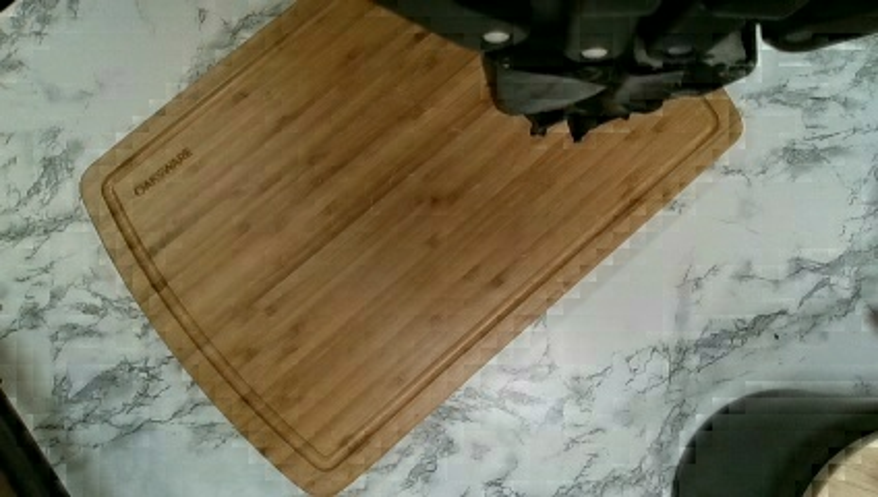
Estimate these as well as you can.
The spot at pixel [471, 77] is 1.6 cm above the countertop.
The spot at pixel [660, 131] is 1.7 cm above the countertop.
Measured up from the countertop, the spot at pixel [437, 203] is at 1.5 cm.
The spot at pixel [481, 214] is 1.5 cm above the countertop.
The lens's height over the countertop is 45.5 cm.
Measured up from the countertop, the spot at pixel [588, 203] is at 1.5 cm.
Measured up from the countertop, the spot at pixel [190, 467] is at 0.0 cm.
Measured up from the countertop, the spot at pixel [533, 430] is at 0.0 cm.
